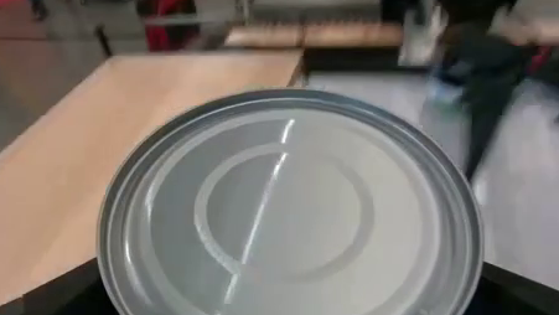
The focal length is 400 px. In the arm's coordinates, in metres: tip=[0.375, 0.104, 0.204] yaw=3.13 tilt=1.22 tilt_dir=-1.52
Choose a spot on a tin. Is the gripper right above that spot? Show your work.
Tin: at (290, 242)
Spot straight below the gripper: (285, 263)
Gap right in the image ≈ 0.002 m
Gap up in the image ≈ -0.011 m, ignoring height (the point only appears above the landing spot because of the viewpoint)
Image right, in the arm's axes = (cos(yaw), sin(yaw)) = (cos(3.13), sin(3.13)) = (-1.000, 0.012)
Image up, in the arm's axes = (-sin(yaw), cos(yaw)) = (-0.012, -1.000)
Move = gap right * image right + gap up * image up = 0.002 * (-1.000, 0.012) + (-0.011) * (-0.012, -1.000) = (-0.002, 0.011) m
New position = tip + move = (0.375, 0.104) + (-0.002, 0.011) = (0.373, 0.115) m
Distance to move = sqrt((-0.002)^2 + 0.011^2) = 0.011 m
Lined up (within 0.02 m)? 0.011 < 0.02, so yes
